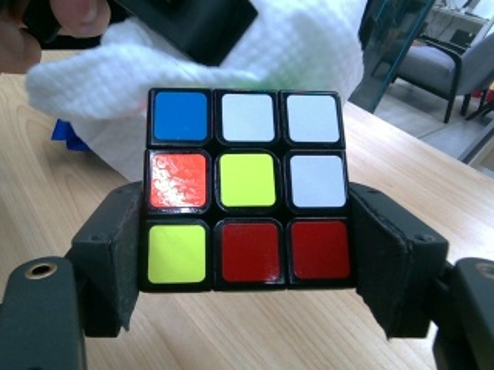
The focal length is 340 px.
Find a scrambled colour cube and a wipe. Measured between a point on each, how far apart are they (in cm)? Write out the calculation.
Scrambled colour cube: pixel (246, 188), depth: about 9.0 cm
Wipe: pixel (298, 53), depth: about 10.6 cm
Difference across the image: about 4.7 cm
Depth difference = 10.6 - 9.0 = 1.6 cm
Distance = sqrt(difference across the image^2 + depth difference^2) = sqrt(4.7^2 + 1.6^2) = 5.0 cm
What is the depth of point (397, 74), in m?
2.860
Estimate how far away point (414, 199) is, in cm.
34.5
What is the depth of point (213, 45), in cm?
10.1
